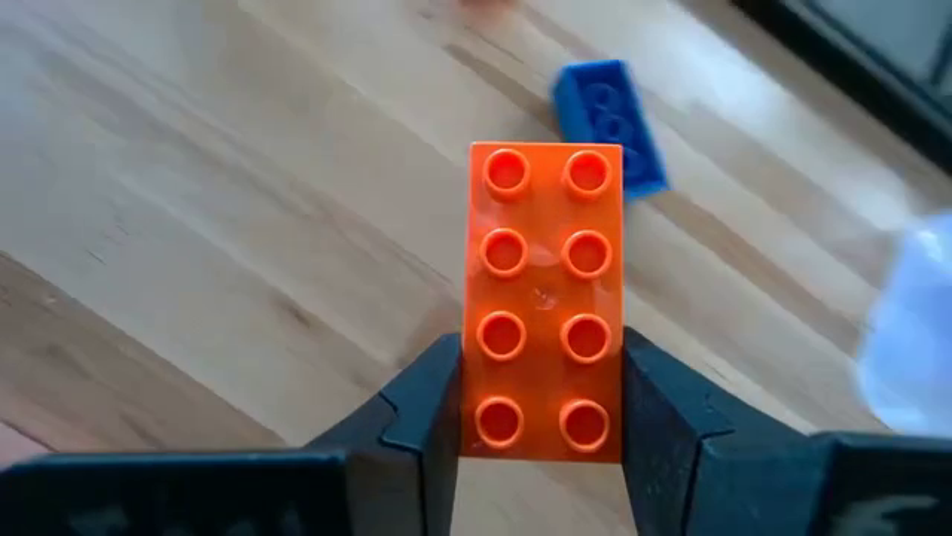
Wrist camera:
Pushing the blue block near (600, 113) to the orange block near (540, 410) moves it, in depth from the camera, closer
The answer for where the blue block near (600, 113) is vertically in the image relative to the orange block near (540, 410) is up.
